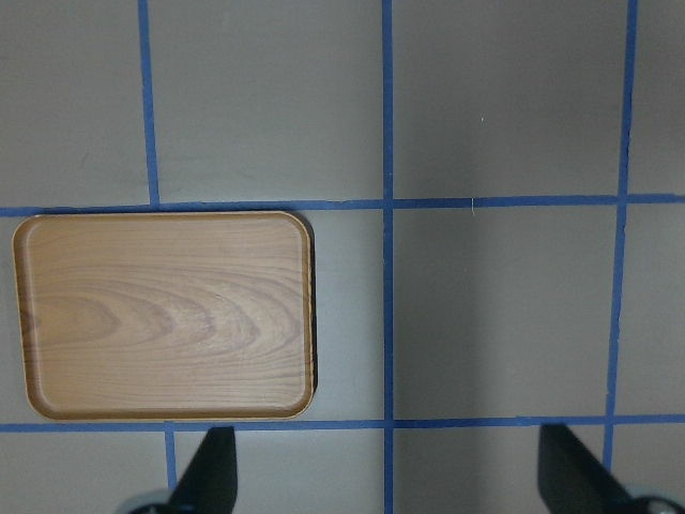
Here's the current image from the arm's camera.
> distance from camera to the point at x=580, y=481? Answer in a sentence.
Along the camera's viewing axis, the point at x=580, y=481 is 4.7 inches out.
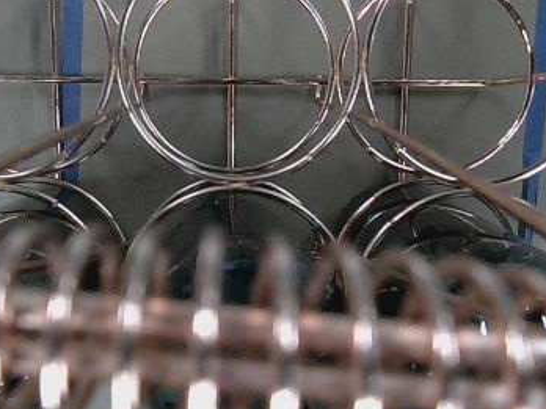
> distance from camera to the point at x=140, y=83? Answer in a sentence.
Along the camera's viewing axis, the point at x=140, y=83 is 14.1 inches out.
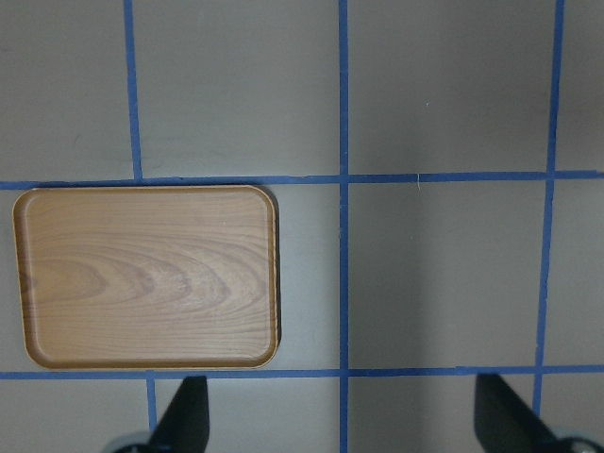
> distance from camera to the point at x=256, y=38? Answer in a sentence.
Along the camera's viewing axis, the point at x=256, y=38 is 19.4 inches out.
